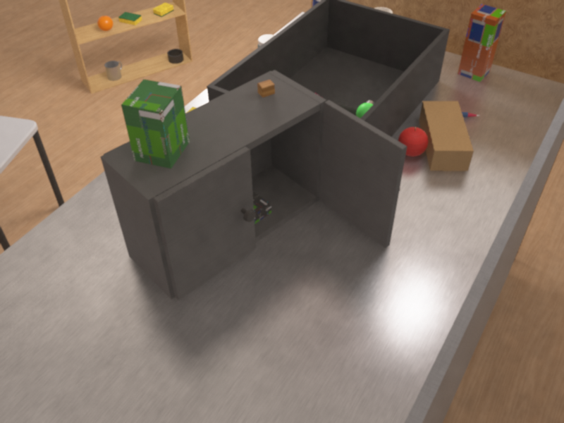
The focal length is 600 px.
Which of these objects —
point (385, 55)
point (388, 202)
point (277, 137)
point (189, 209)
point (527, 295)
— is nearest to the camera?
point (189, 209)

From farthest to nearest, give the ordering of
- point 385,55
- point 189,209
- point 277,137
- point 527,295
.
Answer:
point 527,295, point 385,55, point 277,137, point 189,209

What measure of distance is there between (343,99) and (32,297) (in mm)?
998

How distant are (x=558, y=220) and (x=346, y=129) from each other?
1.757 meters

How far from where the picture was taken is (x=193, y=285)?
1.245 metres

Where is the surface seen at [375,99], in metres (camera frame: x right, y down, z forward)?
(0.272, -0.328, 1.743)

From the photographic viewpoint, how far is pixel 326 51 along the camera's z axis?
1.935 meters

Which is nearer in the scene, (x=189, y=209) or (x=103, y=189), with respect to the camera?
(x=189, y=209)

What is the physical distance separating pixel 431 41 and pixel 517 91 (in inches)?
11.81

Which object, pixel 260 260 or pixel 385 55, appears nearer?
pixel 260 260

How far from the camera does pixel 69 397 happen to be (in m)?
1.086

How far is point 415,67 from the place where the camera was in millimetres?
1562

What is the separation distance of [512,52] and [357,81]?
0.528 metres

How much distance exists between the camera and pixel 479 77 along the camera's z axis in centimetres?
179.7

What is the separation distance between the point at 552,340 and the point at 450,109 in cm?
108.5

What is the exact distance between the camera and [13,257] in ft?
4.351

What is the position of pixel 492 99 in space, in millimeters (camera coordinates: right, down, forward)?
(613, -328, 1743)

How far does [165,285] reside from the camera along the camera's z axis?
122.4 cm

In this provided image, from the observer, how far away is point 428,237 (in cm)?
135.7

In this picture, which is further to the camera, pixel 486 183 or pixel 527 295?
pixel 527 295

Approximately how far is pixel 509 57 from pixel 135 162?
135.5cm

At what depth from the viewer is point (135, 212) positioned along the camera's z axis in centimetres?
113.0

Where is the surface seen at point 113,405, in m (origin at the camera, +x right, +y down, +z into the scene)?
(-0.302, 0.348, 1.075)
